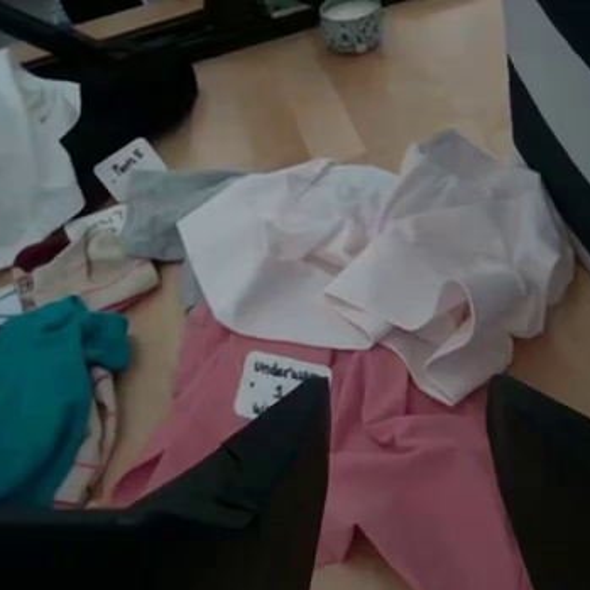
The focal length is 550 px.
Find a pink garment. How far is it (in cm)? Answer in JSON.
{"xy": [413, 487], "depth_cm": 23.4}
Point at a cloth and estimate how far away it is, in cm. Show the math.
Location: (354, 256)
Edges: (223, 190), (551, 303)
Size in the image = sqrt((551 - 223)**2 + (303 - 190)**2) = 347 px
Actual size ~ 21.0 cm
Depth = focal length * actual size / size in the image = 550 * 21.0 / 347 = 33.3 cm
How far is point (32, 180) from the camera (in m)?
0.395
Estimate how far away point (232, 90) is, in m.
0.517
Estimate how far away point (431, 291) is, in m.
0.290
